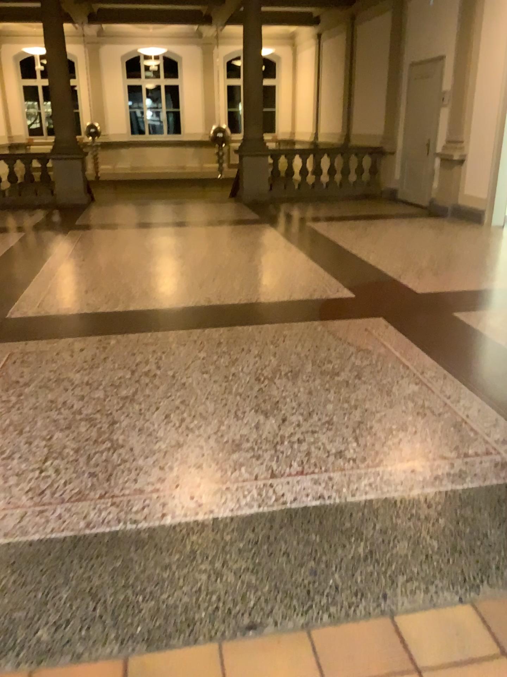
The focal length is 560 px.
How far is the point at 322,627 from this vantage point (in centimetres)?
161

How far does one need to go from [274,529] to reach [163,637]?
557mm

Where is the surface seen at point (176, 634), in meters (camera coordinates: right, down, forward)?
(-0.21, 0.86, 1.59)

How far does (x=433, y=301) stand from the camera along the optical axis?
444 cm

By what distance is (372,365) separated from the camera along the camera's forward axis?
334 cm

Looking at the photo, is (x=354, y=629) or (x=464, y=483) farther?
(x=464, y=483)

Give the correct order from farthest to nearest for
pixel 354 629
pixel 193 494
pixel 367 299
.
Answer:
pixel 367 299
pixel 193 494
pixel 354 629

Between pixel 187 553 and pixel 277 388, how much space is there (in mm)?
1291

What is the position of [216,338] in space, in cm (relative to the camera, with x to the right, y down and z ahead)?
(-24, 5, 376)

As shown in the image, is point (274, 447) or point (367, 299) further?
point (367, 299)

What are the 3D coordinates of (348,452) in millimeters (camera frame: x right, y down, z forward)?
(418, 526, 2453)

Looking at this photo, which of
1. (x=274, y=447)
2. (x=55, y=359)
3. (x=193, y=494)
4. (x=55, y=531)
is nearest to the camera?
(x=55, y=531)

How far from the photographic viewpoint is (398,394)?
9.78 feet

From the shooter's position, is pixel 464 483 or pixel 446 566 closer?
pixel 446 566

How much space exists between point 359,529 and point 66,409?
1.60m

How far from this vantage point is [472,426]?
265cm

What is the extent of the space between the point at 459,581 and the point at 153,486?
1.16 m

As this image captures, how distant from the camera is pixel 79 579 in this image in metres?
1.78

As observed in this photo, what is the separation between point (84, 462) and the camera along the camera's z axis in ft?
7.89

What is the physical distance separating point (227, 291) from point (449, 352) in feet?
6.58

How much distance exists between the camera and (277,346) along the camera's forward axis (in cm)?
363

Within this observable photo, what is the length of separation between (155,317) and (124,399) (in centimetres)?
122

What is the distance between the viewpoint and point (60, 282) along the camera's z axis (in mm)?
4898
